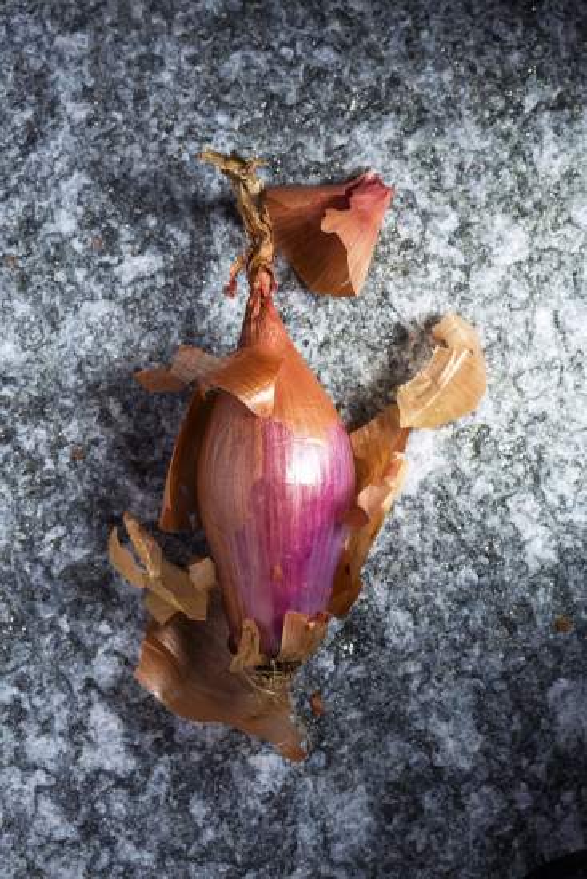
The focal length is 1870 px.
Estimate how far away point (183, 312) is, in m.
0.434
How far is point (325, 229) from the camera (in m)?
0.415
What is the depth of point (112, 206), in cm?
43.5
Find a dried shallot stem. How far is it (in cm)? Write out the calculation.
Location: (250, 221)
Edges: (234, 154), (266, 296)
Apparent size = √((266 - 234)² + (296 - 154)²) = 146 px
True size ≈ 3.2 cm
Depth = focal length · true size / apparent size = 1870 · 3.2 / 146 = 41.0 cm
